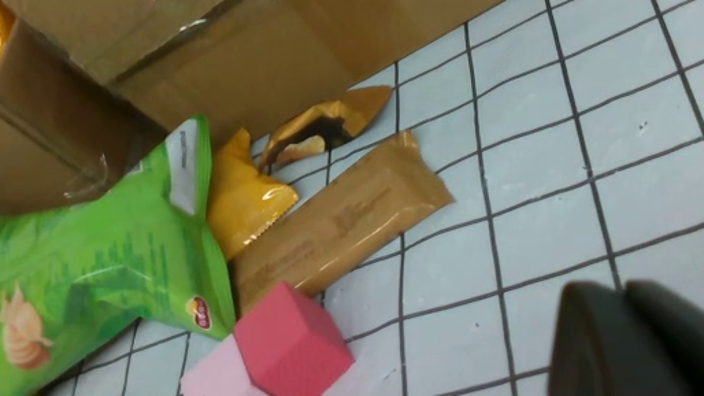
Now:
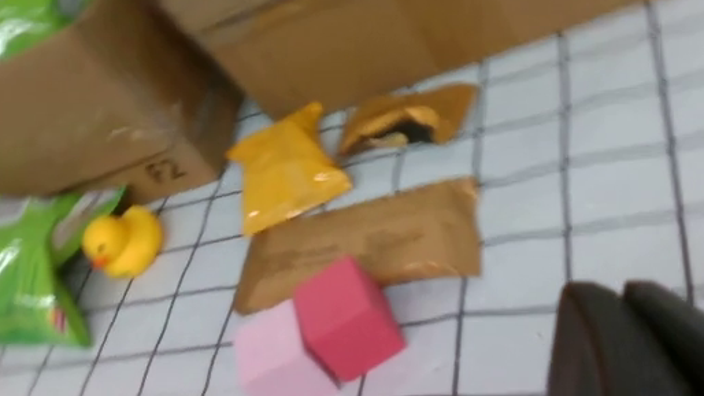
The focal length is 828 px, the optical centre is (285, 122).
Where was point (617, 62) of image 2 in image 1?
[521, 46]
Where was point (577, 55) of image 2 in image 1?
[483, 42]
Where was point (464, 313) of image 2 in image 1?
[409, 319]
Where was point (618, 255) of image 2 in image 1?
[545, 237]
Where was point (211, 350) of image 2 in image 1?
out of view
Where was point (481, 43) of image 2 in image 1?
[391, 48]
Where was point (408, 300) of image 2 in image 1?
[354, 316]
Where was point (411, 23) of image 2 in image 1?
[319, 40]
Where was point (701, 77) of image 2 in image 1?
[601, 48]
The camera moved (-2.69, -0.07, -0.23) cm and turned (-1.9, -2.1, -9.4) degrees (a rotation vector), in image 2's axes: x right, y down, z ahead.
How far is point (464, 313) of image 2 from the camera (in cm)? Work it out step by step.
In image 1: (409, 319)
Lens distortion: small
With the camera's turn undone = (409, 319) rotated by (1.9, 2.1, 9.4) degrees = (407, 311)
Parallax in x = 407 − 464 = -57 px
Pixels from centre = 407 − 285 = 122 px
Depth = (focal length × move right − pixels from centre × move ahead) / parallax = (828 × (-2.69) − 122 × (-0.23)) / (-57) = (-2227.32 − (-28.06)) / (-57) = -2199.26 / (-57) = 38.6 cm
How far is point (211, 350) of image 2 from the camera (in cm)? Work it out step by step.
In image 1: out of view, so can't triangulate
Depth by eye ≈ 45.9 cm
